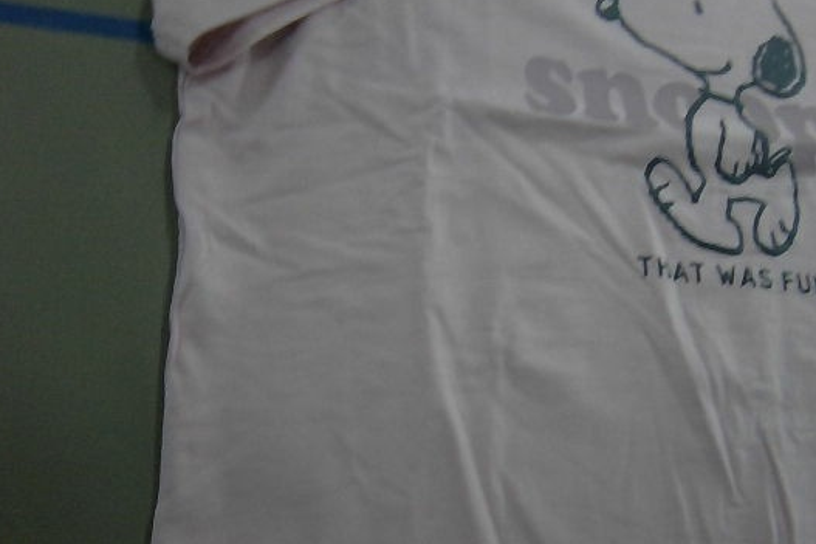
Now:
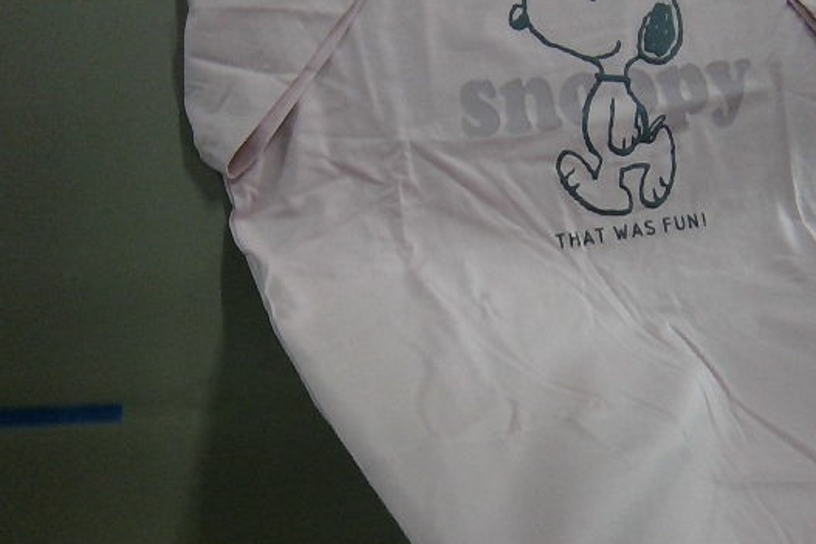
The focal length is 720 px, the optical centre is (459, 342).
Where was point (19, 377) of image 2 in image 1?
out of view
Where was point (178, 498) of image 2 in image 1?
out of view
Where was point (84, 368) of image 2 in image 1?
out of view
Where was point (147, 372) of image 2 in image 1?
out of view
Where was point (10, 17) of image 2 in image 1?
out of view
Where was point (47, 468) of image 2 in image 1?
out of view
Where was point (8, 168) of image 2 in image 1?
out of view
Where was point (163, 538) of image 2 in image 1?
out of view
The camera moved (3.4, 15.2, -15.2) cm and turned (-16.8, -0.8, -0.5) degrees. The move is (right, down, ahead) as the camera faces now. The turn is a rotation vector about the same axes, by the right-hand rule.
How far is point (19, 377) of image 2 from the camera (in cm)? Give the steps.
Match in image 1: out of view, so can't triangulate
Depth ≈ 39.3 cm
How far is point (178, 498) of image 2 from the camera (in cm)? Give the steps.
Match in image 1: out of view, so can't triangulate
Depth ≈ 41.8 cm
